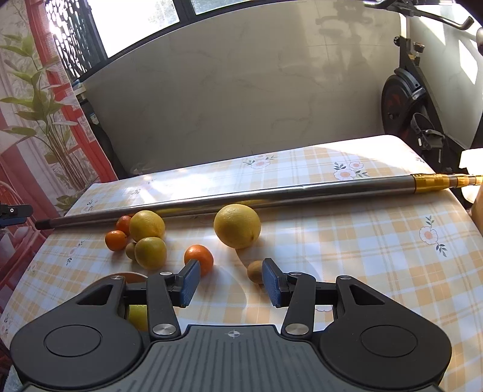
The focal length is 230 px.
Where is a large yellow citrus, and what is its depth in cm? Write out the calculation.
Position in the image: (238, 226)
Edge pixels: (221, 209), (254, 242)
Span in pixels = √((254 - 221)² + (242 - 209)²) = 47 px
Real span ≈ 5.9 cm
Depth = focal length × real span / span in pixels = 230 × 5.9 / 47 = 28.9 cm
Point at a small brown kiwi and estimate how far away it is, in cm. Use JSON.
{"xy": [255, 271], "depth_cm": 23.4}
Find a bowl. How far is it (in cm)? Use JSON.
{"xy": [130, 276], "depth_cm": 27.1}
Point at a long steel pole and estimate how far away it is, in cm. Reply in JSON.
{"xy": [272, 196], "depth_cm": 32.0}
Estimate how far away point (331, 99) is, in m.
1.163
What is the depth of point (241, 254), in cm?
28.7
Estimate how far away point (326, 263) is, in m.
0.238
